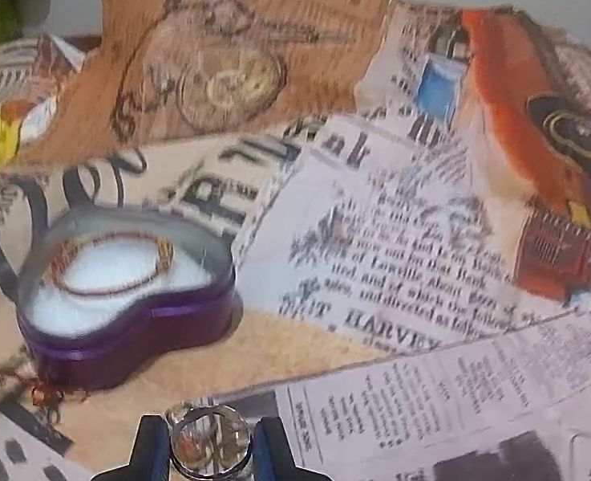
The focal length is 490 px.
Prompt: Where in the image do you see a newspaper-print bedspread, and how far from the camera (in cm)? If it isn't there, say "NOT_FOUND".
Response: (499, 406), 20.0 centimeters

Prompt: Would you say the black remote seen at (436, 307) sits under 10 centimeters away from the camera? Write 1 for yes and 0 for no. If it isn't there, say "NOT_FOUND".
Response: NOT_FOUND

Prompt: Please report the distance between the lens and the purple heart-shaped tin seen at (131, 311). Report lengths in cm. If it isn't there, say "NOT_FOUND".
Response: 19.0

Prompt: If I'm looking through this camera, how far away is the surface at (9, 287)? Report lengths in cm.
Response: 26.9

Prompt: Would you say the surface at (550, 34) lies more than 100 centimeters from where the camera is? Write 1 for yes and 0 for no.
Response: 0

